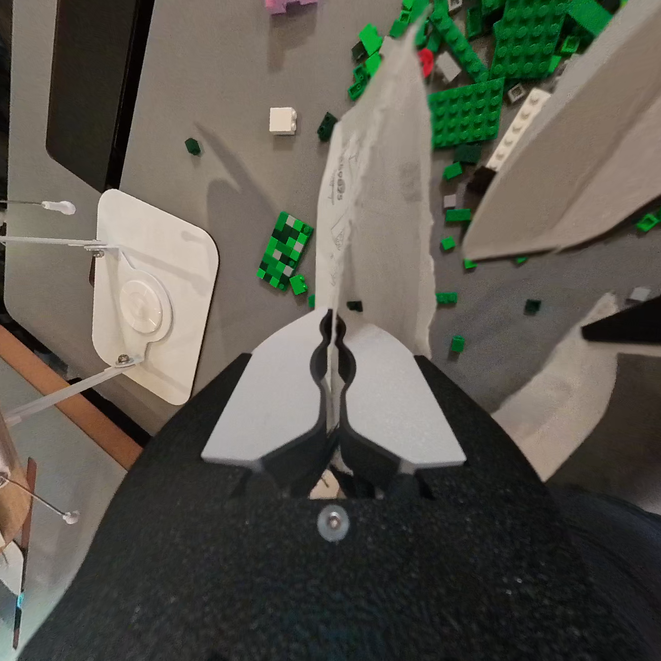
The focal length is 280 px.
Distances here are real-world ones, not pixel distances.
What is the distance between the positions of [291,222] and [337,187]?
0.140 m

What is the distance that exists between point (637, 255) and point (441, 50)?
18.6 cm

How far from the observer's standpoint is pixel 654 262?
0.582ft

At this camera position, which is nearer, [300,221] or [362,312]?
[362,312]

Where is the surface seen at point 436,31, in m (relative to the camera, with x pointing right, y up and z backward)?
(0.069, 0.195, -0.181)

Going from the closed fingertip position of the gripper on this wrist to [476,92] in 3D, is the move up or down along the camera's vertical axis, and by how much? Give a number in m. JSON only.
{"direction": "up", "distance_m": 0.145}

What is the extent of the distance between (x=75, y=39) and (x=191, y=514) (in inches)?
17.68

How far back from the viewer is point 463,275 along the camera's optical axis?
21.6 centimetres

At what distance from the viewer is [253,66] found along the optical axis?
226mm

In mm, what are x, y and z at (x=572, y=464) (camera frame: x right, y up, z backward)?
(195, -108, -223)

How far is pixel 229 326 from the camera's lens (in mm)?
303

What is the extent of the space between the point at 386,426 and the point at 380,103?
9.4cm

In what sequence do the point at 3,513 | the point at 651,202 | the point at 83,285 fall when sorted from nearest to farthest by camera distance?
1. the point at 651,202
2. the point at 3,513
3. the point at 83,285

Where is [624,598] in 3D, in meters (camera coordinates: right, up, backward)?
(0.190, -0.173, -0.179)

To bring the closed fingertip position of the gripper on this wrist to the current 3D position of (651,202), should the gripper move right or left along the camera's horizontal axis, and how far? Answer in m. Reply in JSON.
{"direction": "right", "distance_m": 0.043}

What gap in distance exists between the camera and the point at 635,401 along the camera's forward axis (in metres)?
0.199

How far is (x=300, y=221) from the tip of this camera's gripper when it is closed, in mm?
132

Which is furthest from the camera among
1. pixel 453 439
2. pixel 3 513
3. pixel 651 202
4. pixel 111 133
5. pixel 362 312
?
pixel 111 133

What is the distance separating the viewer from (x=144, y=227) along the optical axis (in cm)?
30.0

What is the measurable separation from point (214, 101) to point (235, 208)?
0.089 metres

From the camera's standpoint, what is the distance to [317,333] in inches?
4.20

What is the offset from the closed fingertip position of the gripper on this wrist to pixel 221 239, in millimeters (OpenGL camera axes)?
(-110, 82, -134)

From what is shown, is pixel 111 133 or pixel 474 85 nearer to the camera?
pixel 474 85

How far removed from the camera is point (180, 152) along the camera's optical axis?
0.880 feet

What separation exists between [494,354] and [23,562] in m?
0.954

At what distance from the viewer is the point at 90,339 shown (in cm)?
38.6

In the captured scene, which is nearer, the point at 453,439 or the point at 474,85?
the point at 453,439
